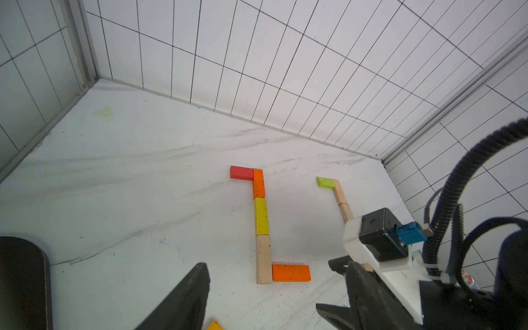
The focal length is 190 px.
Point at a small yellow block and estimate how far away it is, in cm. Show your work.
Pixel: (261, 206)
Opposite edges: (259, 197), (262, 234)
Span in the image = sqrt((262 - 259)**2 + (234 - 197)**2) = 37 px
Real span ~ 8.3 cm
Depth = focal length * real span / span in the image = 190 * 8.3 / 37 = 42.6 cm
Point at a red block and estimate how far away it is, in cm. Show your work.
Pixel: (241, 173)
Opposite edges: (230, 172), (253, 174)
Span in the image = sqrt((253 - 230)**2 + (174 - 172)**2) = 23 px
Real span ~ 6.0 cm
Depth = focal length * real span / span in the image = 190 * 6.0 / 23 = 49.6 cm
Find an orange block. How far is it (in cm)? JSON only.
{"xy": [286, 273], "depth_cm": 38.7}
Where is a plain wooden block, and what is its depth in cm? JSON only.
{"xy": [264, 271], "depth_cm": 37.0}
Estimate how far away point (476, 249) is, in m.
0.615
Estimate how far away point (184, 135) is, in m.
0.496
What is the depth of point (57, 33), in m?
0.406
